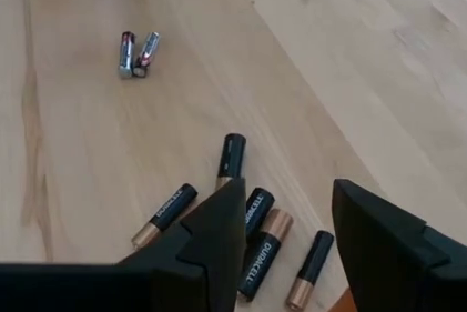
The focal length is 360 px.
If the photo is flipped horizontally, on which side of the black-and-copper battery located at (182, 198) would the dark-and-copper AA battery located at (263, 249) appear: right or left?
left
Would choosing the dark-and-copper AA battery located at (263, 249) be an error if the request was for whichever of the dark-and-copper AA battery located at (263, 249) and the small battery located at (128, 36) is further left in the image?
yes
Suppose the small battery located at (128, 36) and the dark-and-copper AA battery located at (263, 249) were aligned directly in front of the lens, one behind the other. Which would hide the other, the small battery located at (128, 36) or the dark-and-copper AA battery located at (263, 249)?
the dark-and-copper AA battery
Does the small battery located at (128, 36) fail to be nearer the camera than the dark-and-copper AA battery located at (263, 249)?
yes
